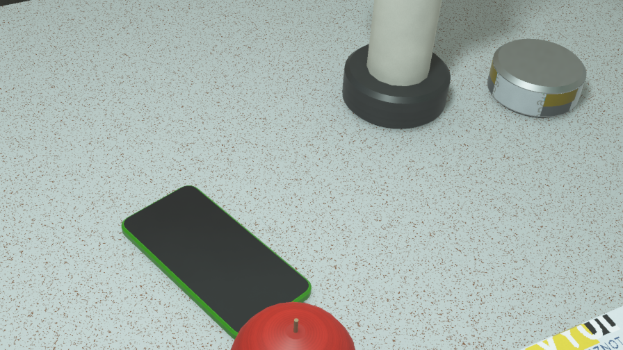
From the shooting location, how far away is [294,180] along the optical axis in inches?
25.88

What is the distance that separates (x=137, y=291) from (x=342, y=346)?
0.567 ft

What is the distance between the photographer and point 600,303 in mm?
578

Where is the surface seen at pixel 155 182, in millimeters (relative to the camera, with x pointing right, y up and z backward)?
(-125, -6, -647)

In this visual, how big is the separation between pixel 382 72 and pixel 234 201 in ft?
0.574

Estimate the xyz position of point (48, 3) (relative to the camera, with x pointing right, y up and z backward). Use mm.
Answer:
(-273, 178, -838)

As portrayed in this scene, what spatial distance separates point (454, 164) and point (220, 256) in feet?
0.725

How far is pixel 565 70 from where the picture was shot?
73.1cm

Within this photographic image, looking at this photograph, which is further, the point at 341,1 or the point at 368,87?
the point at 341,1

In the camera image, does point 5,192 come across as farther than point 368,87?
No

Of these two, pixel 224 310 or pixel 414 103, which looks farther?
pixel 414 103

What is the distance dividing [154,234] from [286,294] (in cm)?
11.2

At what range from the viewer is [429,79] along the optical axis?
2.331 ft

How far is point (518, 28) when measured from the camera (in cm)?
84.6

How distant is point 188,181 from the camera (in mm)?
650

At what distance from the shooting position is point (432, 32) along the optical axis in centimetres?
67.7

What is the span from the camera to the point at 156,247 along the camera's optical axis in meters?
0.585
